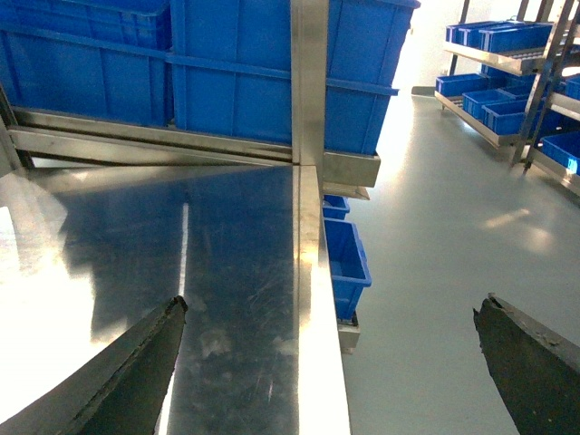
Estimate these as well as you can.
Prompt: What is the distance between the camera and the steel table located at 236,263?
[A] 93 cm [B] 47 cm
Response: [B] 47 cm

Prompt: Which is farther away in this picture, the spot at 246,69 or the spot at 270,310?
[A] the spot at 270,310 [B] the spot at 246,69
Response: [B] the spot at 246,69

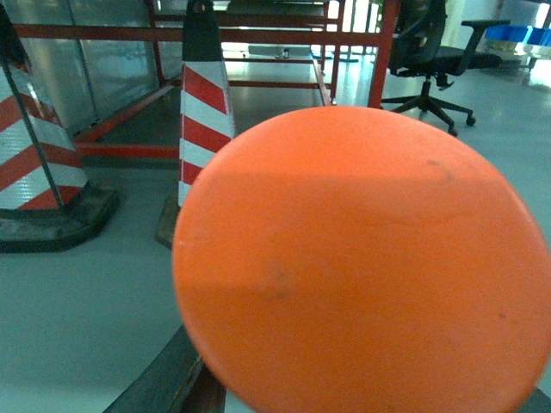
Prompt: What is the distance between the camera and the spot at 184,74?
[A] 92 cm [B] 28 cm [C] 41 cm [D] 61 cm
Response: [A] 92 cm

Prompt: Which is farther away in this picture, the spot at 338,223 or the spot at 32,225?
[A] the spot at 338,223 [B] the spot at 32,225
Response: [B] the spot at 32,225

